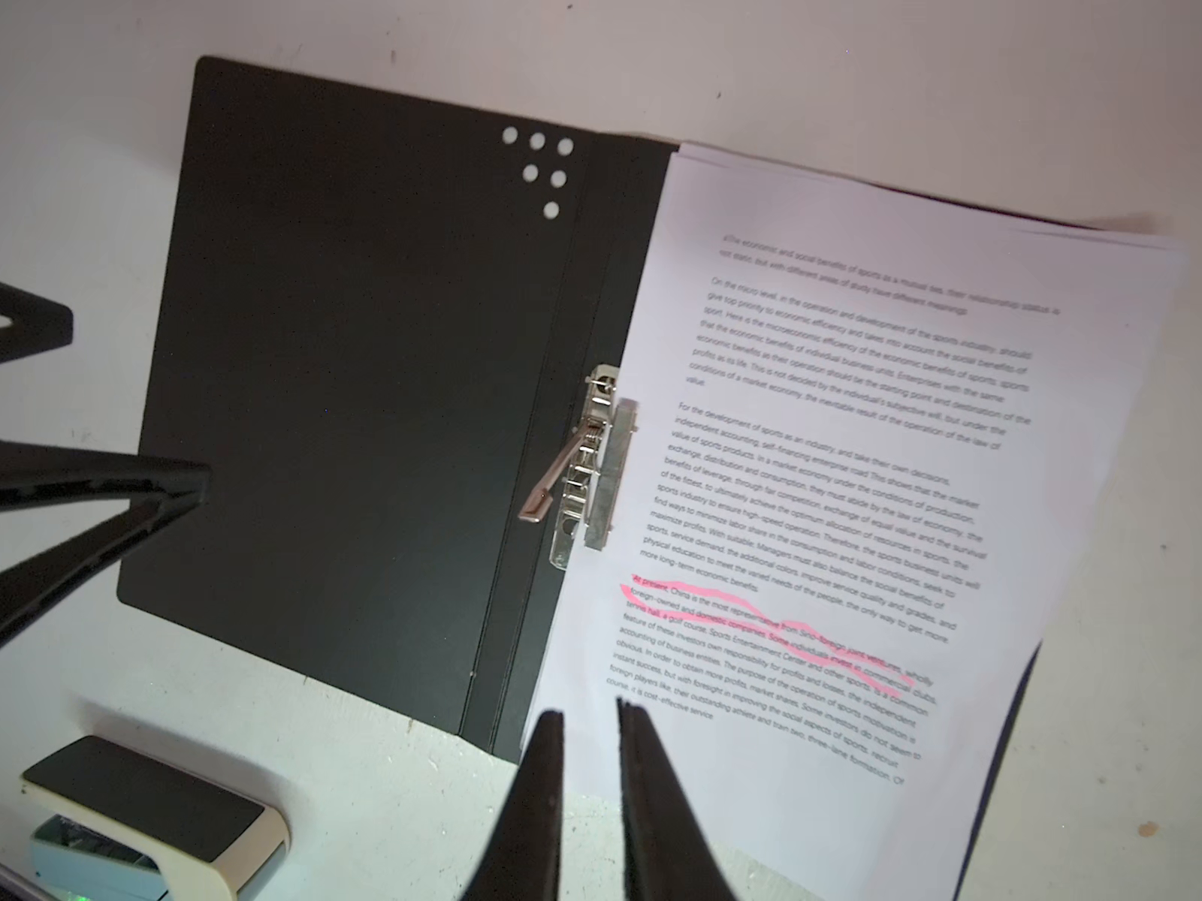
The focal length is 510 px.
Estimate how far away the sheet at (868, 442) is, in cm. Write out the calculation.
Actual size ~ 31.2 cm
Edge pixels: (761, 860), (930, 201)
Size in pixels = sqrt((930 - 761)**2 + (860 - 201)**2) = 680 px
Distance from the camera = focal length * actual size / size in pixels = 510 * 31.2 / 680 = 23.4 cm
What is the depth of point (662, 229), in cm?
25.1
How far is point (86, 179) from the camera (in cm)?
31.3
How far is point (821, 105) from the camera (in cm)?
23.9
